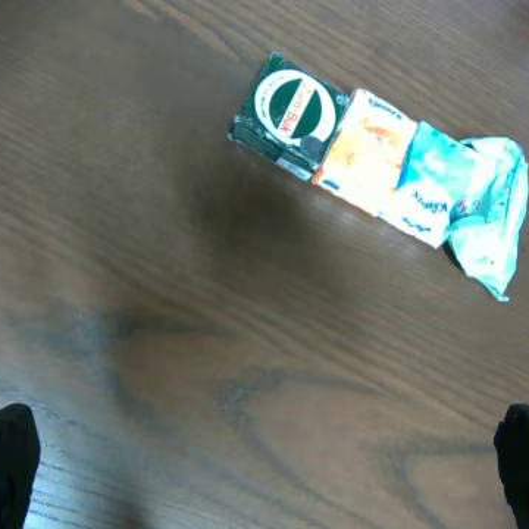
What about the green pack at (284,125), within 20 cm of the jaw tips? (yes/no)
no
